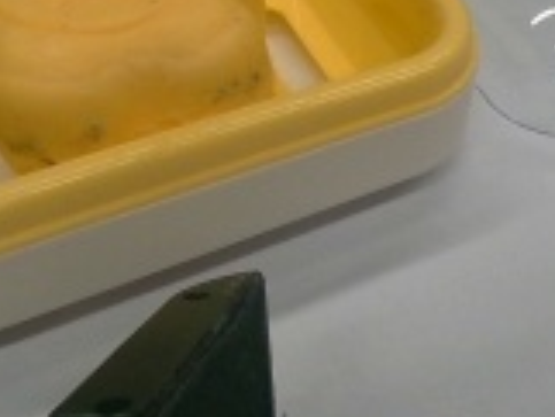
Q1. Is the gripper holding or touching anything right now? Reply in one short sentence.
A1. It doesn't appear to be holding or touching anything.

Q2. The surface at column 294, row 356 is how far from the camera? Use inches. Roughly is fine. Don't use digits.
A2. six inches

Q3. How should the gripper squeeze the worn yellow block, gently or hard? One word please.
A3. Gently

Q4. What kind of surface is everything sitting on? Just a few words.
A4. A plain light grey surface

